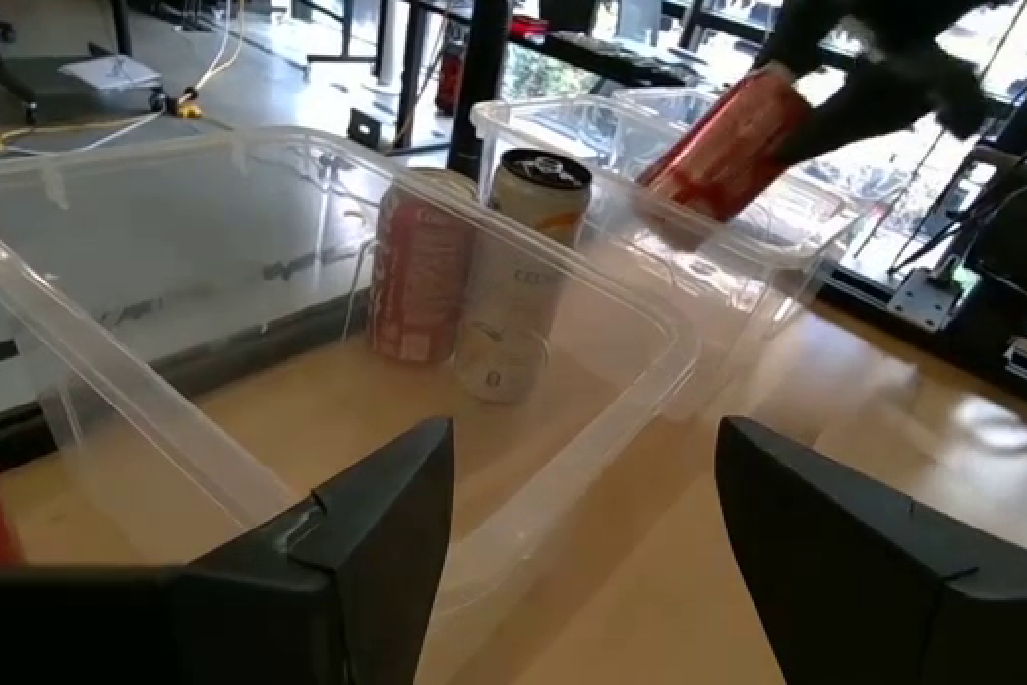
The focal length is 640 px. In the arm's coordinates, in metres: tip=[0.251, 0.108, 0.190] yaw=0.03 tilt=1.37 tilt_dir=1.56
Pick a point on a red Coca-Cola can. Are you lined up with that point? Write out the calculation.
Red Coca-Cola can: pixel (425, 239)
Going straight down, the gripper lands: below the picture
Gap right in the picture ~ -0.044 m
Gap up in the picture ~ 0.262 m
Picture right, in the arm's axes = (cos(yaw), sin(yaw)) = (cos(0.03), sin(0.03)) = (1.000, 0.030)
Picture up, in the arm's axes = (-sin(yaw), cos(yaw)) = (-0.030, 1.000)
Move = gap right * picture right + gap up * picture up = -0.044 * (1.000, 0.030) + 0.262 * (-0.030, 1.000) = (-0.052, 0.261) m
Target = tip + move = (0.251, 0.108) + (-0.052, 0.261) = (0.199, 0.369) m
Distance to move = sqrt((-0.052)**2 + 0.261**2) = 0.266 m
Lined up (within 0.02 m)? 0.266 >= 0.02, so no
